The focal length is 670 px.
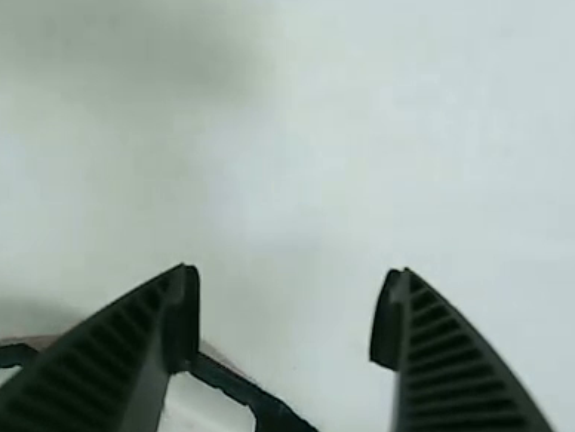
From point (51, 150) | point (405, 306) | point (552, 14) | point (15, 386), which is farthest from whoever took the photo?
point (51, 150)

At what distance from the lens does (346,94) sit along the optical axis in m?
0.167

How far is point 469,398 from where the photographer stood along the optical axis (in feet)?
0.315

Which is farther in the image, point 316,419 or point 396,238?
point 316,419

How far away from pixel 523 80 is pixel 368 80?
3.5cm

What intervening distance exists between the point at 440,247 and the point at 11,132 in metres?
0.125

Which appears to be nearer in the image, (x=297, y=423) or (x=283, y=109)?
(x=283, y=109)

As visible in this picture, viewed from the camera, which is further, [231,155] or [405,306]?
[231,155]

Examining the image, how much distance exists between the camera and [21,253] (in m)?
0.212

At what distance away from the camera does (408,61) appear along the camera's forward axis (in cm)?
16.0

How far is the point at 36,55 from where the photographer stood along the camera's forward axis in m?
0.165

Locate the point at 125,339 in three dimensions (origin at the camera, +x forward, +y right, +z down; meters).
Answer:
(0.108, -0.026, 0.020)

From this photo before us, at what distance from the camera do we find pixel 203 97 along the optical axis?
0.558 feet

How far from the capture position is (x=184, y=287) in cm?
12.5

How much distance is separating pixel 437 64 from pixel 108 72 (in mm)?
80

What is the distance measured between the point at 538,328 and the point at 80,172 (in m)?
0.144

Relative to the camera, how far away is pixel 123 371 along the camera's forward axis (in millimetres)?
101

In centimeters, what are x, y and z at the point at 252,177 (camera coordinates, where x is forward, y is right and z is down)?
(18.5, -1.0, -1.1)

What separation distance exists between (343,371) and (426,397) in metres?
0.142

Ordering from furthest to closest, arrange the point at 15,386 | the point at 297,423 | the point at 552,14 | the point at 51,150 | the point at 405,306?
1. the point at 297,423
2. the point at 51,150
3. the point at 552,14
4. the point at 405,306
5. the point at 15,386

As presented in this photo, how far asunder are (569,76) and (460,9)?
0.100ft

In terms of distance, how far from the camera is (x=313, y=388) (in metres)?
0.243

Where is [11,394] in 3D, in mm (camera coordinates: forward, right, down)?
(92, -39, 25)
